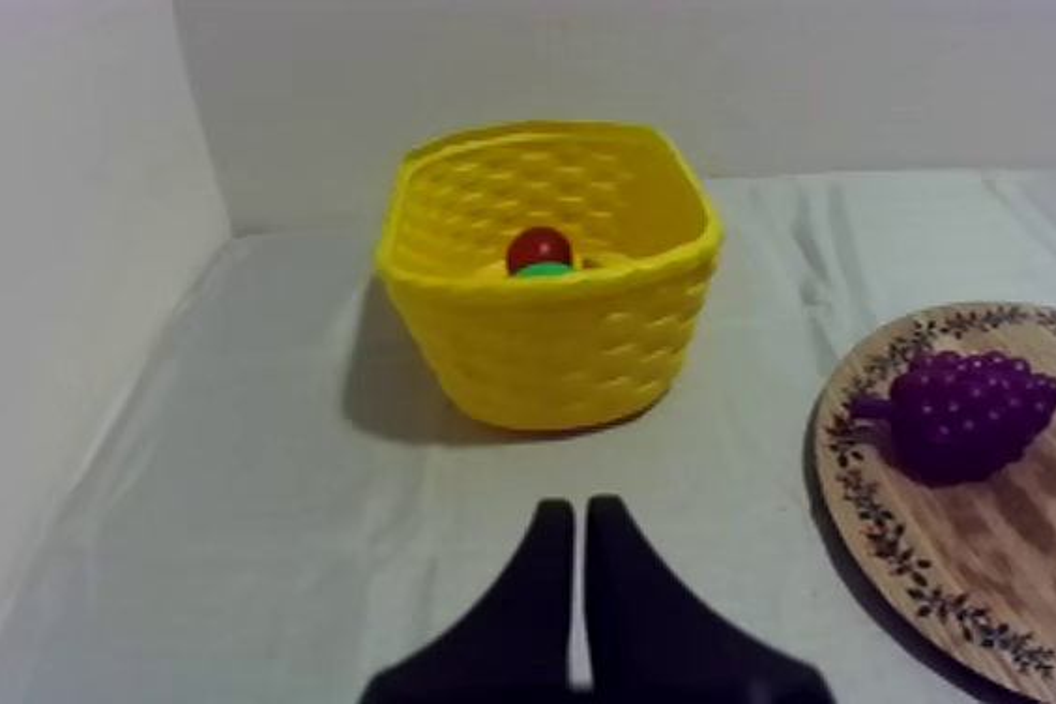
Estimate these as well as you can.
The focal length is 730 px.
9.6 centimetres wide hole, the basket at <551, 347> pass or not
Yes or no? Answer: No
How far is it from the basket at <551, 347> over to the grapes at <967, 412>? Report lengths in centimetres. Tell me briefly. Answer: Between the basket at <551, 347> and the grapes at <967, 412>, the distance is 22.6 centimetres.
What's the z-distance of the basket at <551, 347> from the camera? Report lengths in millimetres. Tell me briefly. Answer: The z-distance from the camera to the basket at <551, 347> is 379 millimetres.
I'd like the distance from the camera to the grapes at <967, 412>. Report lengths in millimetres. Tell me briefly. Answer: The range from the camera to the grapes at <967, 412> is 341 millimetres.
